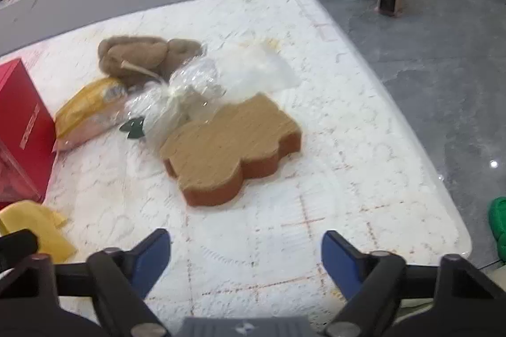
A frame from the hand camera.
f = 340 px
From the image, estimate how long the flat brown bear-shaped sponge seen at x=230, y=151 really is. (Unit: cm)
11.0 centimetres

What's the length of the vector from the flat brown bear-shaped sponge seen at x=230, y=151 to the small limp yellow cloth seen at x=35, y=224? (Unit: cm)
17.7 centimetres

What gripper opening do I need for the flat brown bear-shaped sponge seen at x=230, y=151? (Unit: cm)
6.7 centimetres

